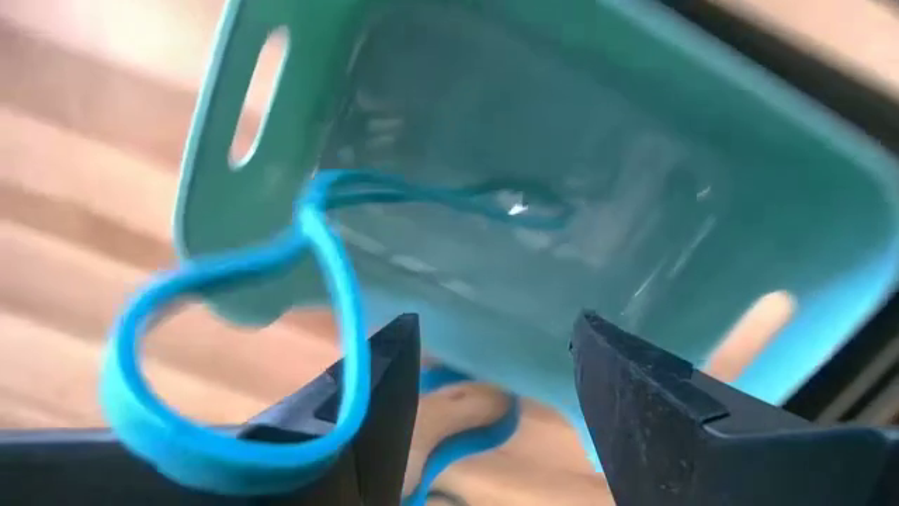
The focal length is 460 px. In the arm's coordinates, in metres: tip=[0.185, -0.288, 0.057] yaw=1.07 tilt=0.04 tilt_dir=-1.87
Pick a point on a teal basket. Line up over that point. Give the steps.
Teal basket: at (576, 103)
Spot straight below the gripper: (495, 247)
Gap right in the image ~ 0.024 m
Gap up in the image ~ 0.050 m
Image right, in the arm's axes = (cos(yaw), sin(yaw)) = (cos(1.07), sin(1.07)) = (0.480, 0.877)
Image up, in the arm's axes = (-sin(yaw), cos(yaw)) = (-0.877, 0.480)
Move = gap right * image right + gap up * image up = 0.024 * (0.480, 0.877) + 0.050 * (-0.877, 0.480) = (-0.032, 0.045) m
New position = tip + move = (0.185, -0.288) + (-0.032, 0.045) = (0.153, -0.243) m
Length of the move = sqrt((-0.032)**2 + 0.045**2) = 0.055 m
Lined up already (within 0.02 m)? 0.055 >= 0.02, so no
